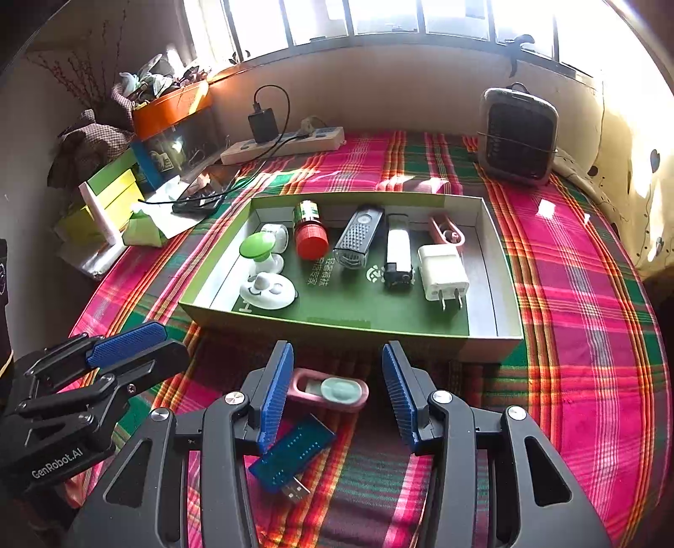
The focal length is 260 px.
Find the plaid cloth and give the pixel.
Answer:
[590, 295]

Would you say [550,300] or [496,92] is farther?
[496,92]

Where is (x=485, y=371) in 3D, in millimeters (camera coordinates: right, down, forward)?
(99, 59, 144)

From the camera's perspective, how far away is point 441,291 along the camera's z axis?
0.177 meters

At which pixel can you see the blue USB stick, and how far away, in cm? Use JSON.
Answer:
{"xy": [292, 453], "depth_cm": 12.2}

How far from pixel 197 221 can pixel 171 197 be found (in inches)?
3.32

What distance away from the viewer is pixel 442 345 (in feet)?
0.453

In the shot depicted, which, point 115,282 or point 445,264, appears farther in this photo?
point 115,282

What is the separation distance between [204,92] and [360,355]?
0.687m

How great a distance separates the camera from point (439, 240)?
21.0 centimetres

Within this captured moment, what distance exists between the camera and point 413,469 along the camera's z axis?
0.116 metres

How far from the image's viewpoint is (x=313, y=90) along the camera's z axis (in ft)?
1.470

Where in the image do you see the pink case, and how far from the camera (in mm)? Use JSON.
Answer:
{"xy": [330, 391], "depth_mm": 135}

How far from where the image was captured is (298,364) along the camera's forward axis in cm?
17.3

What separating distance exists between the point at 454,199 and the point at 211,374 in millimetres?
259

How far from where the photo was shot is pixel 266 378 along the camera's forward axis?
3.61 inches

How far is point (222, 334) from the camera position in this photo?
198mm

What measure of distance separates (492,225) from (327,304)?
0.152m

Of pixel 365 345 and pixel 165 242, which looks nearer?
pixel 365 345

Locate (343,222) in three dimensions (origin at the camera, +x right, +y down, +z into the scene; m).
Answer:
(0.008, -0.061, 0.258)

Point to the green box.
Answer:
(337, 327)
